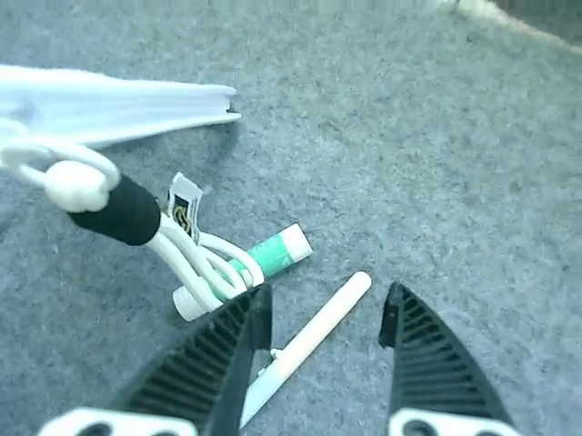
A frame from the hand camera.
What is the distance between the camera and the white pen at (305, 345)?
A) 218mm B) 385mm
A
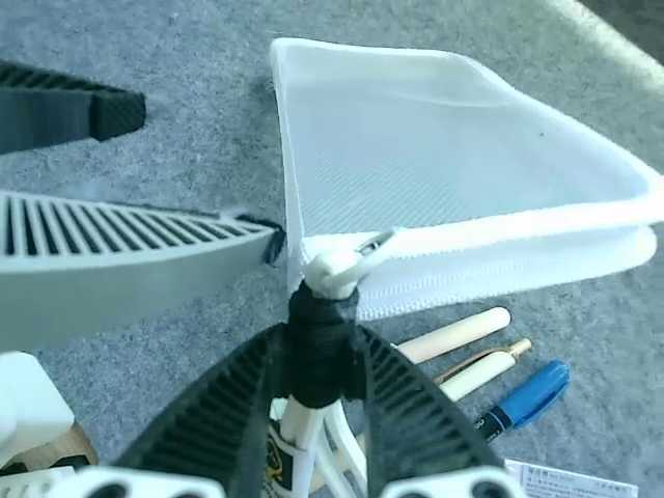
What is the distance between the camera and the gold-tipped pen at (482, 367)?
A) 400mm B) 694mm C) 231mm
C
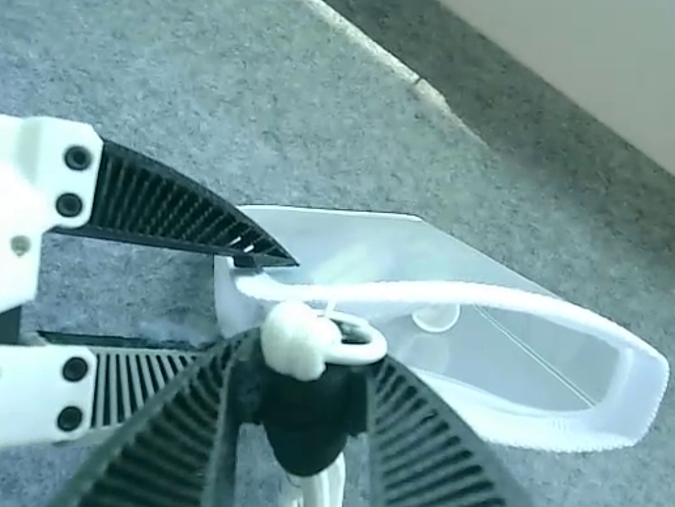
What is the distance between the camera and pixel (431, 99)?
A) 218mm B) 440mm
B
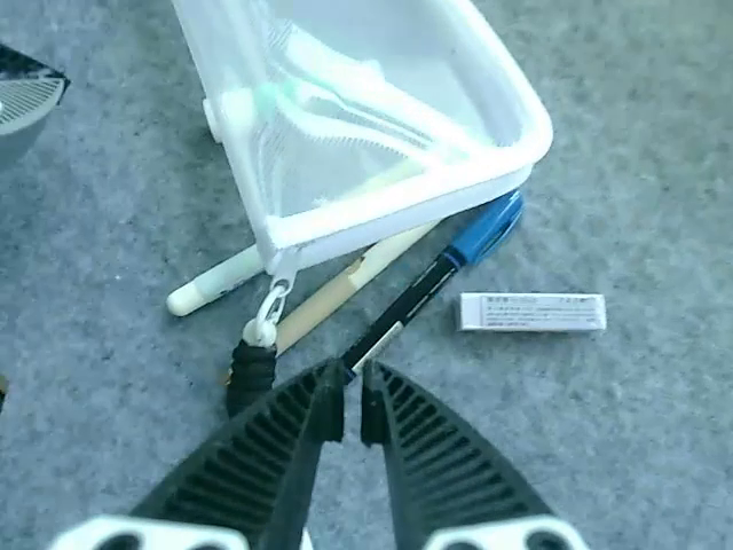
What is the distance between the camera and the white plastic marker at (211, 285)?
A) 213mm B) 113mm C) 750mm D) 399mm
A
